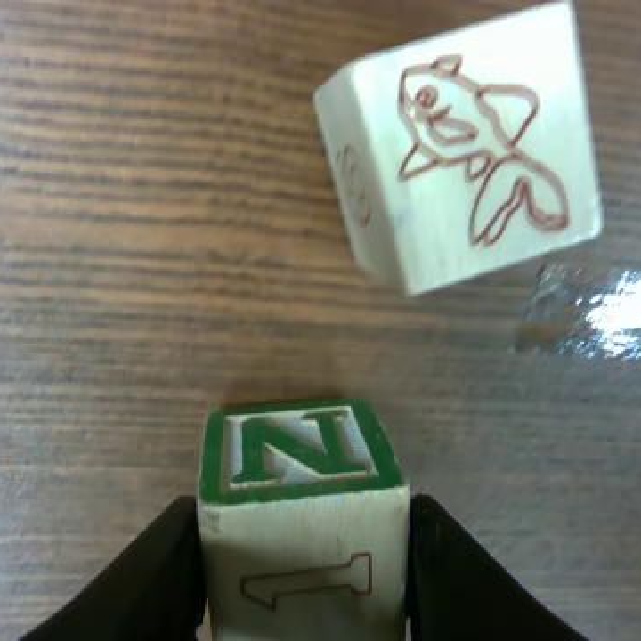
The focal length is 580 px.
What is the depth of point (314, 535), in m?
0.083
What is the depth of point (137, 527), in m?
0.112
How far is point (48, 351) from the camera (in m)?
0.102
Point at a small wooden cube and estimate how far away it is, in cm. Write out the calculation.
Pixel: (301, 492)
Endpoints: (200, 520), (406, 520)
Size in pixels = 406 - 200 = 206 px
True size ~ 3.0 cm
Depth = focal length * true size / size in pixels = 580 * 3.0 / 206 = 8.4 cm
